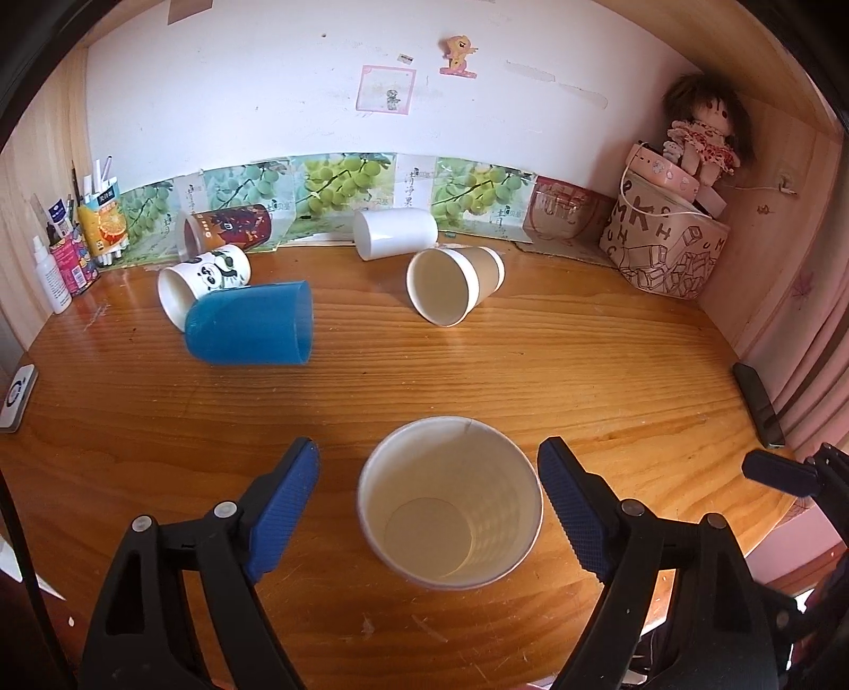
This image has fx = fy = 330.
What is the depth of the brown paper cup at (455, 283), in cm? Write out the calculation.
Real span ≈ 6.5 cm
Opposite edges: (454, 249), (458, 323)
Span in pixels = √((458 − 454)² + (323 − 249)²) = 74 px
Depth = focal length × real span / span in pixels = 330 × 6.5 / 74 = 29.0 cm
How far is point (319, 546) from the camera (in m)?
0.161
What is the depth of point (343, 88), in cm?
31.7
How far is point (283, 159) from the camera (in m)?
0.373
